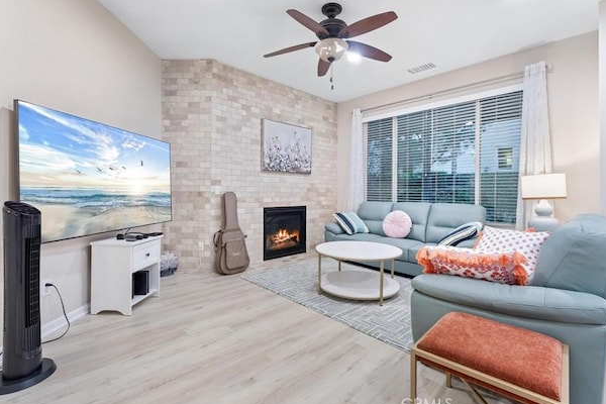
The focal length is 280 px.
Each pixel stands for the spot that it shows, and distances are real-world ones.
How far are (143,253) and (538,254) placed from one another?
3.13 metres

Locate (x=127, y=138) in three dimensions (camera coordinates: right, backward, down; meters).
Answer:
(-1.69, -2.70, -0.61)

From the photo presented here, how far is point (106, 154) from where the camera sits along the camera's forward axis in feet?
8.01

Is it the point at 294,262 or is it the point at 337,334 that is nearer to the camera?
the point at 337,334

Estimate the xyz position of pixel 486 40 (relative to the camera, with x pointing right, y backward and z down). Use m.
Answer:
(2.12, -3.18, -1.86)

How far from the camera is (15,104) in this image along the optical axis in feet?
5.81

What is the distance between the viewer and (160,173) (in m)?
3.17

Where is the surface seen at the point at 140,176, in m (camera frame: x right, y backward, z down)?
(-1.66, -2.86, -0.27)

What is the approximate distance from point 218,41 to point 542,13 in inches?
133

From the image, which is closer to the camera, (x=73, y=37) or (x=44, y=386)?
(x=44, y=386)

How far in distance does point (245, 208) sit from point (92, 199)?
209 centimetres

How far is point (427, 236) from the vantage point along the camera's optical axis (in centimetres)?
398

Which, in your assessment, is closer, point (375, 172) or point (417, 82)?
point (417, 82)

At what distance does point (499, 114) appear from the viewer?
372cm

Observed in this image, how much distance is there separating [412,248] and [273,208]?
2.18 metres

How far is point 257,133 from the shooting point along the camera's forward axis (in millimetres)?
4308

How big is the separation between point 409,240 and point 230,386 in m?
3.10

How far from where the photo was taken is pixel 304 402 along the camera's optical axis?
1488mm

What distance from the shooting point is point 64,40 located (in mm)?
2233

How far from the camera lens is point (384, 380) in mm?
1662

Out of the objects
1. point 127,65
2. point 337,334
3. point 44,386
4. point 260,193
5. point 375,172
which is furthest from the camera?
point 375,172

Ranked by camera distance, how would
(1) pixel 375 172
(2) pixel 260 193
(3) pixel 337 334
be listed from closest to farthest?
1. (3) pixel 337 334
2. (2) pixel 260 193
3. (1) pixel 375 172

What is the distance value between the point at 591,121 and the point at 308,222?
3.91 meters
